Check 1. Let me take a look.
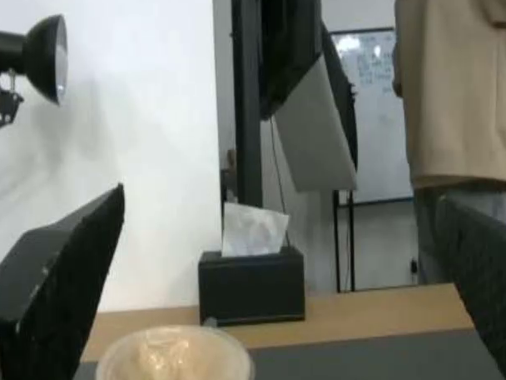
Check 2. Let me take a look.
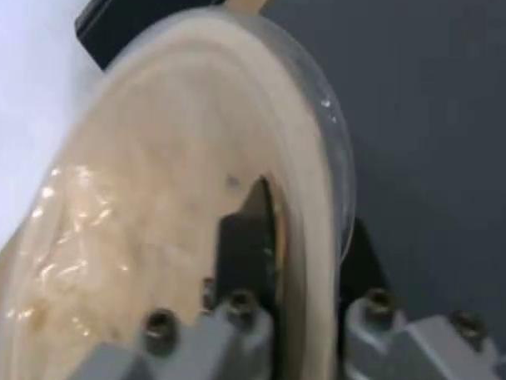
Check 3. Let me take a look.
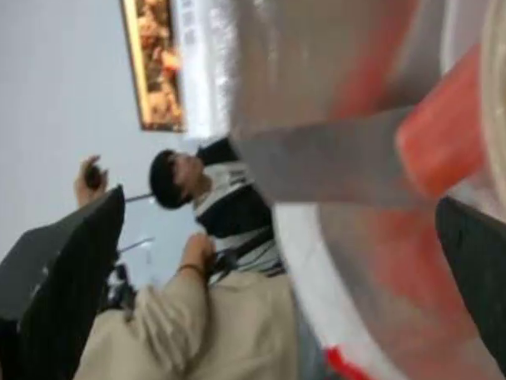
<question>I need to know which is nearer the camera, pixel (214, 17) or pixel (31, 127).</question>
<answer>pixel (214, 17)</answer>
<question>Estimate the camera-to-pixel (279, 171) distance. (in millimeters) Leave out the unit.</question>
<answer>319</answer>
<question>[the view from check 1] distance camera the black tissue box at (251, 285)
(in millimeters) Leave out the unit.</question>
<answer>747</answer>
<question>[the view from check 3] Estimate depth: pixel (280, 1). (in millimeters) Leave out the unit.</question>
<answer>327</answer>
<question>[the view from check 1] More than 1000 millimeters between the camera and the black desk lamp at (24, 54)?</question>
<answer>no</answer>
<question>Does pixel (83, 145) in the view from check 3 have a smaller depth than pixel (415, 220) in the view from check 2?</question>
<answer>no</answer>
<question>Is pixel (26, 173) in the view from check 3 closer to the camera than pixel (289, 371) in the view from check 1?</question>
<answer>no</answer>
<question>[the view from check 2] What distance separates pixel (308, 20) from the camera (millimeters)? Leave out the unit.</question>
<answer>330</answer>
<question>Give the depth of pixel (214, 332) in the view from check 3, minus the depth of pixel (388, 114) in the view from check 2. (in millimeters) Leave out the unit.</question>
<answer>693</answer>
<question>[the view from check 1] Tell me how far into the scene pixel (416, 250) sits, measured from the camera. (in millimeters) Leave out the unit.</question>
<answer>3052</answer>
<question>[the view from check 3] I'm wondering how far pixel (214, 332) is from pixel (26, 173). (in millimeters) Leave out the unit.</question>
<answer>2723</answer>
